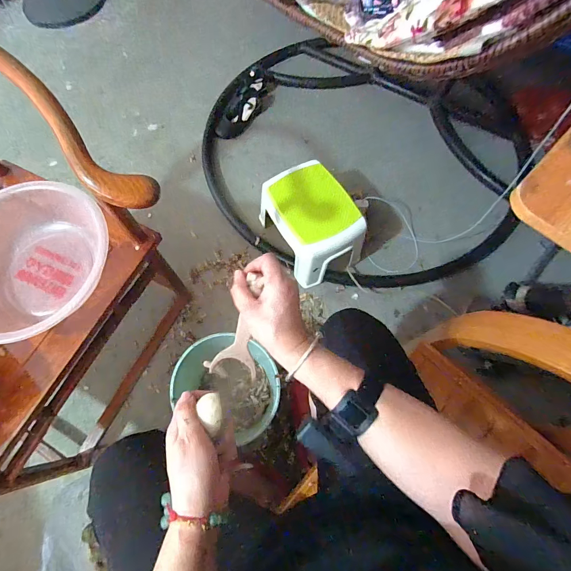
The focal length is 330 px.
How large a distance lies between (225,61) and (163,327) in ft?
4.12

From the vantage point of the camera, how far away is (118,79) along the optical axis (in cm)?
132.9

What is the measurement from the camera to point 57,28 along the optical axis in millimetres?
1392

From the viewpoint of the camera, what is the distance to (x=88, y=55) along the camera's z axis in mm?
1357

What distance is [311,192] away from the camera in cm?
94.8

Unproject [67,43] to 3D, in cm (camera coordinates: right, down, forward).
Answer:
(-99.7, -110.3, 136.4)

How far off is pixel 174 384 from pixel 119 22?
5.749ft

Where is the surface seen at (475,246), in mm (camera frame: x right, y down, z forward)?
(595, -129, 1094)

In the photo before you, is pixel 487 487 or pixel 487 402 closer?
pixel 487 487

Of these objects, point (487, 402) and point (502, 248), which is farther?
point (502, 248)

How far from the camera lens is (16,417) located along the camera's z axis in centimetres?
52.5

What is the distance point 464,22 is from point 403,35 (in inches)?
3.63

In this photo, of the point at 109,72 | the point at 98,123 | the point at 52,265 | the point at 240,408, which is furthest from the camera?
the point at 109,72

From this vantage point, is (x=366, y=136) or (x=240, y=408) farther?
(x=366, y=136)

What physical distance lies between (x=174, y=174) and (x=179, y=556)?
113.4cm

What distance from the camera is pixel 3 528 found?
0.80 m

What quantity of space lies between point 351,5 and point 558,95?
3.120ft

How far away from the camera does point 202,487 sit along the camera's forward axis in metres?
0.31

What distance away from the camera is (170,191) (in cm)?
113.5

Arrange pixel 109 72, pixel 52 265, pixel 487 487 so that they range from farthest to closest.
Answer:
1. pixel 109 72
2. pixel 52 265
3. pixel 487 487

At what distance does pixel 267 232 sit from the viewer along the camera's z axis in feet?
3.59

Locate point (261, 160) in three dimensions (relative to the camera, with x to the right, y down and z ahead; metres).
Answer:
(-0.099, -0.483, 1.227)

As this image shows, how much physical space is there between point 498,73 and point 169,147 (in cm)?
123.7
